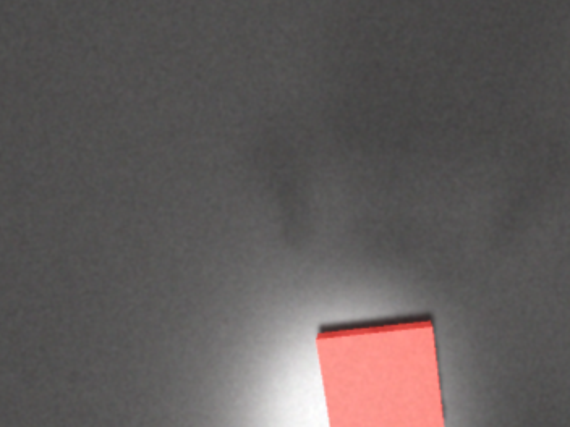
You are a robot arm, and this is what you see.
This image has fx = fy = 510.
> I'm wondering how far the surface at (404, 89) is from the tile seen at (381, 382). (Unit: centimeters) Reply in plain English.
The tile seen at (381, 382) and the surface at (404, 89) sit about 12.1 cm from each other.
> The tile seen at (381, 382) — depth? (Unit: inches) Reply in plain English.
In this image, the depth of the tile seen at (381, 382) is roughly 8.4 in.
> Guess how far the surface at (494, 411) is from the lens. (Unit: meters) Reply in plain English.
The camera is separated from the surface at (494, 411) by 0.213 m.
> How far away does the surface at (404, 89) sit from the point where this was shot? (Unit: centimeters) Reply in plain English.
In this image, the depth of the surface at (404, 89) is roughly 19.6 cm.
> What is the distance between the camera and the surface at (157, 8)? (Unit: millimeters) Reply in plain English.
Along the camera's viewing axis, the surface at (157, 8) is 210 mm out.
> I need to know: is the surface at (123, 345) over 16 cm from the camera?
Yep.
